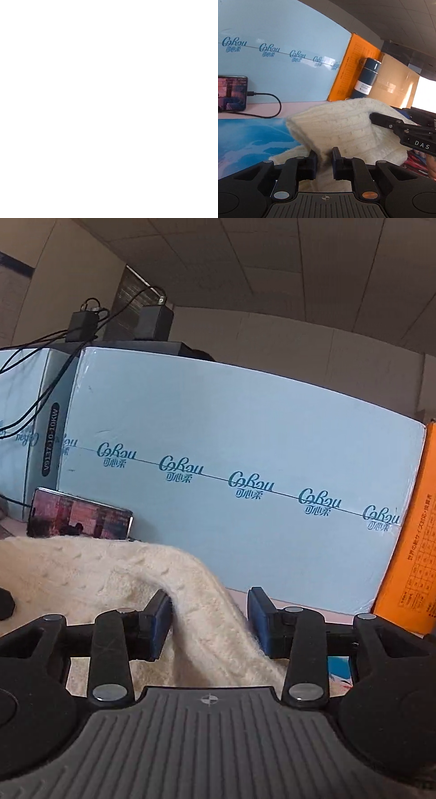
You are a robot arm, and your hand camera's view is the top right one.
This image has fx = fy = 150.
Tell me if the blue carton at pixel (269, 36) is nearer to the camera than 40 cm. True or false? True
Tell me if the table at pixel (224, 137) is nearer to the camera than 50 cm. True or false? True
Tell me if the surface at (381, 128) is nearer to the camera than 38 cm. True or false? True
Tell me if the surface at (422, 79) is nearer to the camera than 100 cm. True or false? True
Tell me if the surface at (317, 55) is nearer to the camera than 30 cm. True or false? False
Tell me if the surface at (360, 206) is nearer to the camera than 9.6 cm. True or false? True
